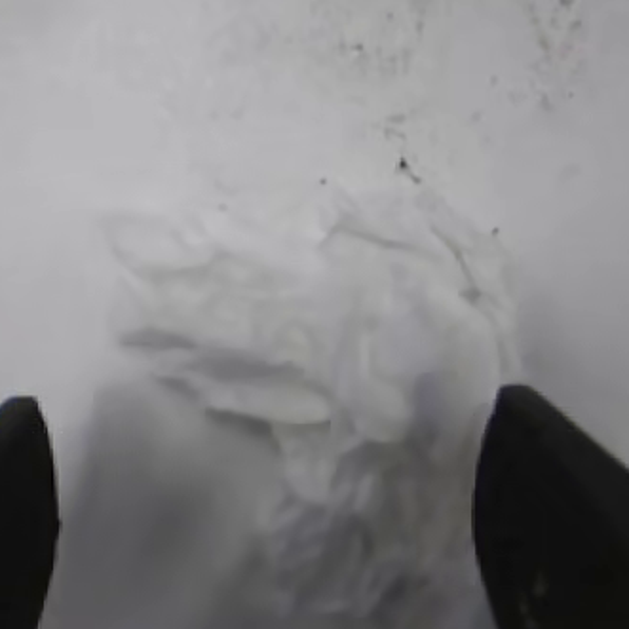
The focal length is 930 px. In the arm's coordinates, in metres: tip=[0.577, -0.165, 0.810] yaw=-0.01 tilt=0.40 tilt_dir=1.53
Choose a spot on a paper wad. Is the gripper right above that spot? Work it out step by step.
Paper wad: pixel (324, 358)
Where the gripper would land: (265, 437)
Error right in the picture ≈ 0.008 m
Error up in the picture ≈ 0.013 m
Picture right, in the arm's axes = (cos(yaw), sin(yaw)) = (cos(-0.01), sin(-0.01)) = (1.000, -0.010)
Picture up, in the arm's axes = (-sin(yaw), cos(yaw)) = (0.010, 1.000)
Move = error right · picture right + error up · picture up = 0.008 · (1.000, -0.010) + 0.013 · (0.010, 1.000) = (0.008, 0.013) m
Target = tip + move = (0.577, -0.165) + (0.008, 0.013) = (0.585, -0.152) m
Length of the move = √(0.008² + 0.013²) = 0.015 m
Lined up (within 0.02 m)? 0.015 < 0.02, so yes
